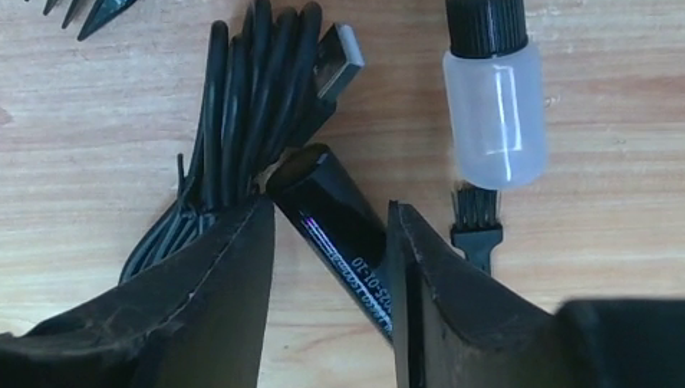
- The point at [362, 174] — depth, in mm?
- The camera is 158 millimeters from the point at [362, 174].
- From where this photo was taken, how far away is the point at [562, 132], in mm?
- 150 millimeters from the camera.
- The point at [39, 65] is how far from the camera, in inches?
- The depth is 6 inches.
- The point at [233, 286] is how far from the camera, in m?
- 0.10 meters, roughly.
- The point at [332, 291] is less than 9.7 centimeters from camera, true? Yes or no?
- no
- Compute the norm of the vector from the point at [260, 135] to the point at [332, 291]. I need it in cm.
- My estimate is 6 centimeters.
